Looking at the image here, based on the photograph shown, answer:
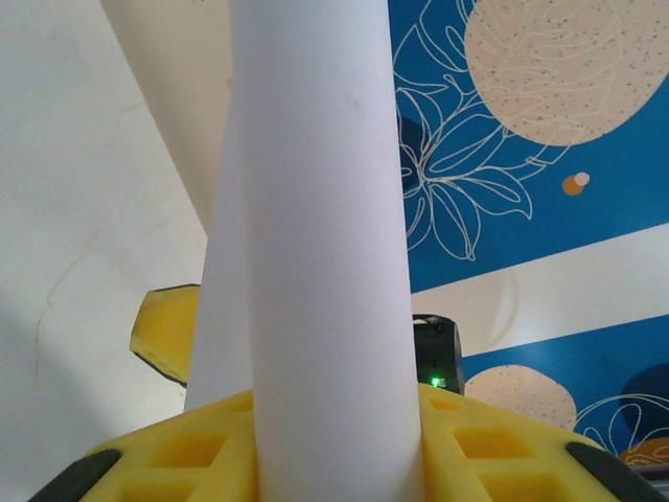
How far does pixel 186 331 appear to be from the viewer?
22.5 centimetres

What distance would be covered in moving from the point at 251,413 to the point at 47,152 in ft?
1.673

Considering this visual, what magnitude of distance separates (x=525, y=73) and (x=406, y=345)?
569 millimetres

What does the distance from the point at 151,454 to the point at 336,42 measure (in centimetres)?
7.1

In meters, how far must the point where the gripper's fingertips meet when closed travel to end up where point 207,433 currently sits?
0.033

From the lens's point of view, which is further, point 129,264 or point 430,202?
point 430,202

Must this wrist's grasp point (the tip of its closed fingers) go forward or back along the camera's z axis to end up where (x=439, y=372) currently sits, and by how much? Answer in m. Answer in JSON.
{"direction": "forward", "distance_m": 0.189}

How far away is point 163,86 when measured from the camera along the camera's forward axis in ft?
2.178

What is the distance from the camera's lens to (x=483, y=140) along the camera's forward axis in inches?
22.03

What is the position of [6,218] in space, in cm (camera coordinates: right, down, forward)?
(-32.2, -3.2, 39.8)

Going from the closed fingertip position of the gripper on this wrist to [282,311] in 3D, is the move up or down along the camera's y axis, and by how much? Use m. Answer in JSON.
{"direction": "up", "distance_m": 0.026}

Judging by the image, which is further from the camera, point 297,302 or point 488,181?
point 488,181

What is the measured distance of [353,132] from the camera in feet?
0.213

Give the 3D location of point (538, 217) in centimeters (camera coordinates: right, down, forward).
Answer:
(28.2, -4.6, 56.7)

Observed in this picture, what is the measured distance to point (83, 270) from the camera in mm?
453

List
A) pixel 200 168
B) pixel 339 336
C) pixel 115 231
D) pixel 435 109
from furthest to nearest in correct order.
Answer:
1. pixel 200 168
2. pixel 435 109
3. pixel 115 231
4. pixel 339 336

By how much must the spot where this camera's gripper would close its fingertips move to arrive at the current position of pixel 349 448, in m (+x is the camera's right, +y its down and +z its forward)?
(0.001, -0.006, -0.034)

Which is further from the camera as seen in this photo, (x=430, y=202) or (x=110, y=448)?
(x=430, y=202)

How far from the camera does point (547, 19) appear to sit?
503mm

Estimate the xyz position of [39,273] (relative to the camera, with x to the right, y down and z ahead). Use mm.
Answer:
(-298, 23, 410)

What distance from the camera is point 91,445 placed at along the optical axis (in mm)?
406

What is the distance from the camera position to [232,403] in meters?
0.081

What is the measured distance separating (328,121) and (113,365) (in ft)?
1.577

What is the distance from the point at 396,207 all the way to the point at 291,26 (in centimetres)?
3.4

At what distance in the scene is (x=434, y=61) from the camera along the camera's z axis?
55.0 cm

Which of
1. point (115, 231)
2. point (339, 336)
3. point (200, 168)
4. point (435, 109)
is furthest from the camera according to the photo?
point (200, 168)

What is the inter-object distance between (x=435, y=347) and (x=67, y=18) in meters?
0.620
